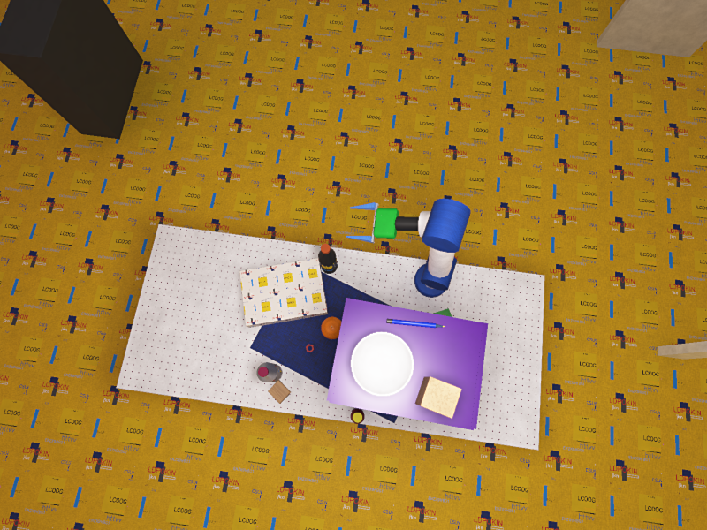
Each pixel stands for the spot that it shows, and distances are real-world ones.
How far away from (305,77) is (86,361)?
1907mm

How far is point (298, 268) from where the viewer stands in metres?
1.604

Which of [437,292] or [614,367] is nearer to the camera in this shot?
[437,292]

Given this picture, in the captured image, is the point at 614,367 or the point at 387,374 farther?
the point at 614,367

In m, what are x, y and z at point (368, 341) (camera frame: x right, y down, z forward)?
(0.035, 0.172, 1.017)

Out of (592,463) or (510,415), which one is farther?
(592,463)

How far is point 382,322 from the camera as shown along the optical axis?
3.446ft

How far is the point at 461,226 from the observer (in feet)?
3.548

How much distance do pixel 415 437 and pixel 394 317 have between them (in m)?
1.287

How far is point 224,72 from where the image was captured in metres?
2.620

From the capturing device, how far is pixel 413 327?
104.8cm

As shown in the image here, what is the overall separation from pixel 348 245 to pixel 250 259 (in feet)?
2.560

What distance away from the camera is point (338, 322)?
1.545m

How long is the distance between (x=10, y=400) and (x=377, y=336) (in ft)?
6.945

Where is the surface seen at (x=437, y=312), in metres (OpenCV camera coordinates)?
(0.298, 0.169, 1.616)

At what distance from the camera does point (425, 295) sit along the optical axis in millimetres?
1615

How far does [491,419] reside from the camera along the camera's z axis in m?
1.527
